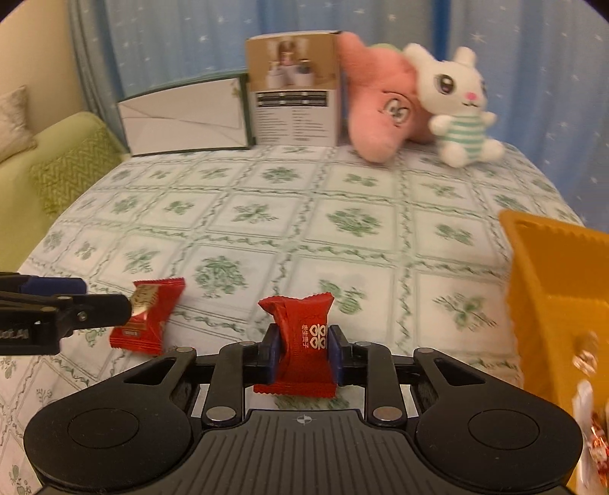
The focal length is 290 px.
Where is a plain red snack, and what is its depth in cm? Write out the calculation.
Location: (302, 335)
Endpoints: (294, 395), (297, 298)
Size in pixels = sqrt((297 - 294)^2 + (395 - 298)^2) = 97 px
Real size ≈ 4.8 cm
Depth = focal length * real size / size in pixels = 290 * 4.8 / 97 = 14.4 cm
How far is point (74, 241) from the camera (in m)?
0.29
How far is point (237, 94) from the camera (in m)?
0.36
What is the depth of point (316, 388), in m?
0.13
